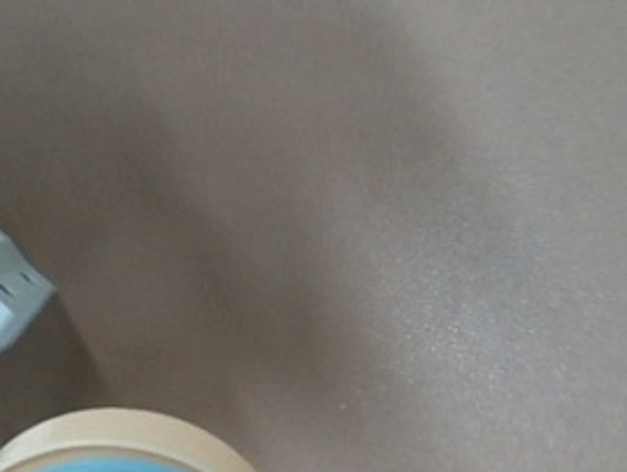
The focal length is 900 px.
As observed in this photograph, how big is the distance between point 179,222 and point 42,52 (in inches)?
2.04

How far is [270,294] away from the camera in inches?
8.50

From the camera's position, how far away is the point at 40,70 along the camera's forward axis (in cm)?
21.0

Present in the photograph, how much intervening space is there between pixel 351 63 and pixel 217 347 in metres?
0.074

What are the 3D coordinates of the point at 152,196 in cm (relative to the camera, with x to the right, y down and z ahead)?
(-3.9, -0.9, 21.3)

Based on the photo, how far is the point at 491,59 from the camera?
21.2 centimetres

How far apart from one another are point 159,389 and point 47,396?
29 mm

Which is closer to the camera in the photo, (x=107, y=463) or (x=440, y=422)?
(x=107, y=463)

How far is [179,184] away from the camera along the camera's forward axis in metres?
0.213

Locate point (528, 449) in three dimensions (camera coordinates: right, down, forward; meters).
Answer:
(0.050, 0.051, 0.221)

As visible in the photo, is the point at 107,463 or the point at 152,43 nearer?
the point at 107,463

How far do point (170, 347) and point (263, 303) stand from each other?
25 mm

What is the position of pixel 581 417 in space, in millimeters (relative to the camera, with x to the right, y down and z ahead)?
(62, 43, 220)

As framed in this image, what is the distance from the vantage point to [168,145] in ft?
0.696

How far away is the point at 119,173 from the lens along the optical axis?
21.2 centimetres

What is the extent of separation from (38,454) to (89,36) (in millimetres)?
110

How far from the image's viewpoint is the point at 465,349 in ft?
0.716

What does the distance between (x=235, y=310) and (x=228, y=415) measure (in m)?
0.026

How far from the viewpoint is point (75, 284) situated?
215 mm

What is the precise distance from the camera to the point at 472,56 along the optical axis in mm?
212

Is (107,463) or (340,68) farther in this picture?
(340,68)
